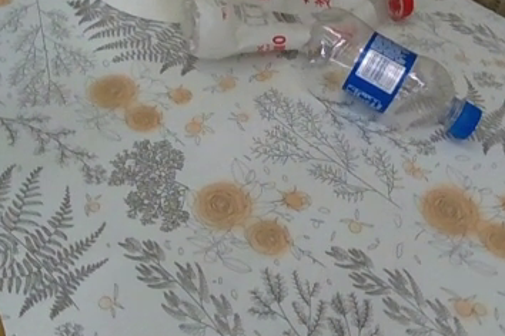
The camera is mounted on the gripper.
**Question:** After a forward step of 8.4 in, would the gripper's fingertips sit beyond the red-capped bottle at (268, 20)?
1) No
2) Yes
**Answer:** 1)

**Question:** If the robot picked up the blue-capped bottle at (390, 80), which horizontal direction would it need to carry it to reach the red-capped bottle at (268, 20)?
1) right
2) left
**Answer:** 2)

**Question:** For moving the blue-capped bottle at (390, 80) to the red-capped bottle at (268, 20), state the direction in the image: up or down.
1) down
2) up
**Answer:** 2)

**Question:** Looking at this image, if the gripper moves 22 in forward, will the fingertips travel beyond the blue-capped bottle at (390, 80)?
1) Yes
2) No
**Answer:** 1)

